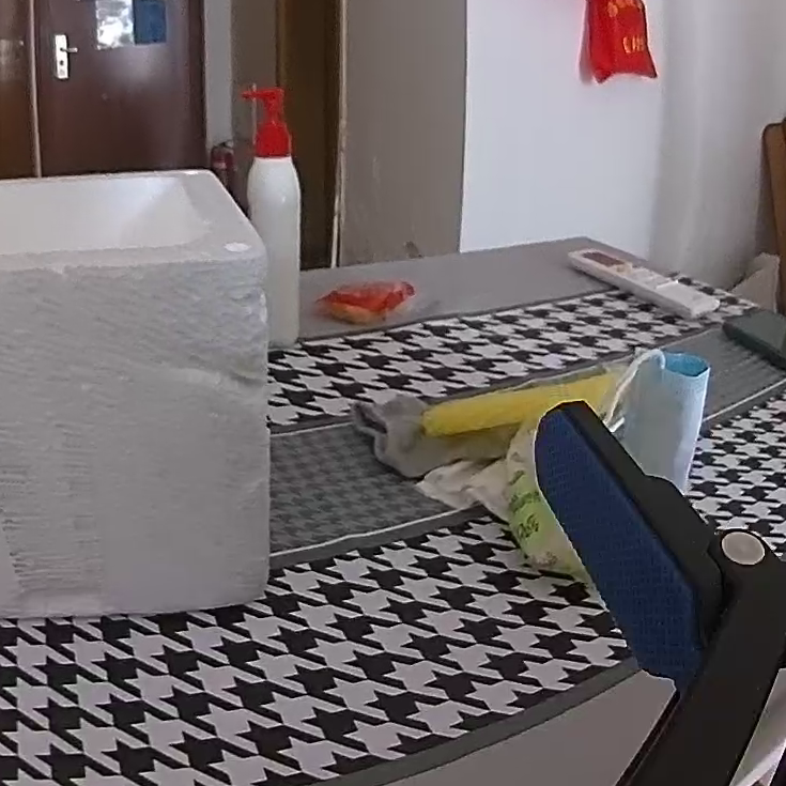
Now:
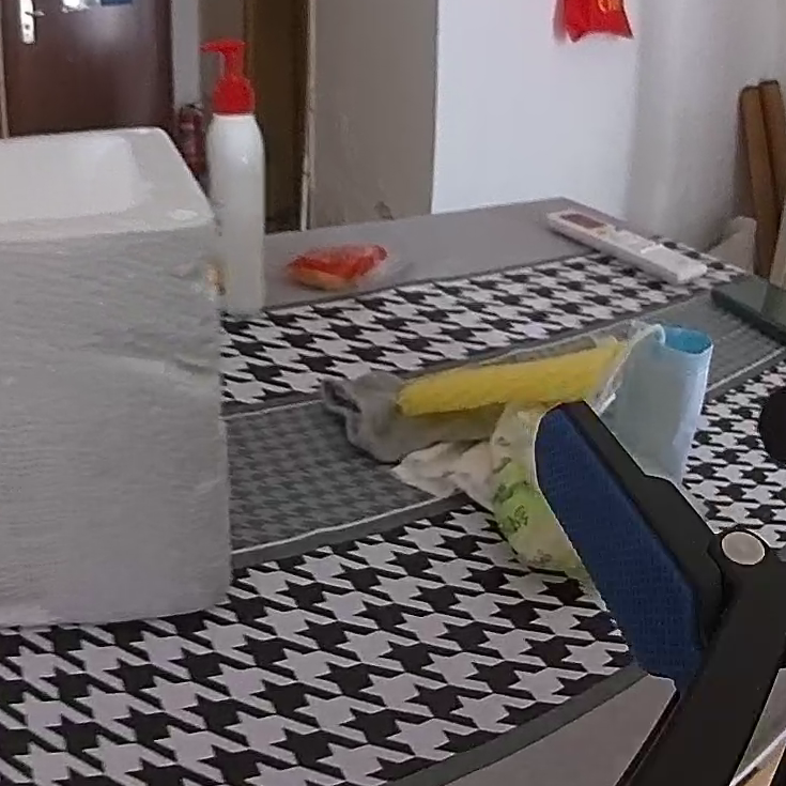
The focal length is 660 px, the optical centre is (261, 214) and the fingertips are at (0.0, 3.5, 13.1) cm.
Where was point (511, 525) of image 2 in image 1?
[523, 532]
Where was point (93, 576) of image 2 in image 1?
[147, 570]
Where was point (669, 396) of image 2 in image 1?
[671, 416]
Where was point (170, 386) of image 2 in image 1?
[225, 395]
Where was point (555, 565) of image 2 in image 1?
[562, 567]
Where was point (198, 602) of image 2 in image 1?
[238, 596]
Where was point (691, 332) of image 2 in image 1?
[691, 357]
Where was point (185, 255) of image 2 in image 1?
[241, 281]
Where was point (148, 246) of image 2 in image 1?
[210, 273]
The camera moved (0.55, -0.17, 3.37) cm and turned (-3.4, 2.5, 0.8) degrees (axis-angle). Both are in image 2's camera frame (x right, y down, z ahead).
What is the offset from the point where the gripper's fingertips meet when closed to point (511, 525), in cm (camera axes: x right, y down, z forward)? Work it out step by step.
Match in image 1: (523, 532)
Lens distortion: too large to triangulate
Depth: about 23.8 cm
Right of the camera: about 10.4 cm
Down from the camera: about 12.9 cm
From the fingertips = (right, down, depth) - fingertips = (10.4, 12.9, 23.8) - (0.0, 3.5, 13.1) = (10.4, 9.4, 10.7) cm
If I closed now, would that point be between the fingertips? no
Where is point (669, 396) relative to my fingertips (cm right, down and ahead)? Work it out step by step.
Match in image 1: (671, 416)
Lens distortion: too large to triangulate
Depth: about 24.9 cm
Right of the camera: about 18.5 cm
Down from the camera: about 8.2 cm
From the fingertips = (right, down, depth) - fingertips = (18.5, 8.2, 24.9) - (0.0, 3.5, 13.1) = (18.5, 4.7, 11.8) cm
If I closed now, would that point be between the fingertips? no
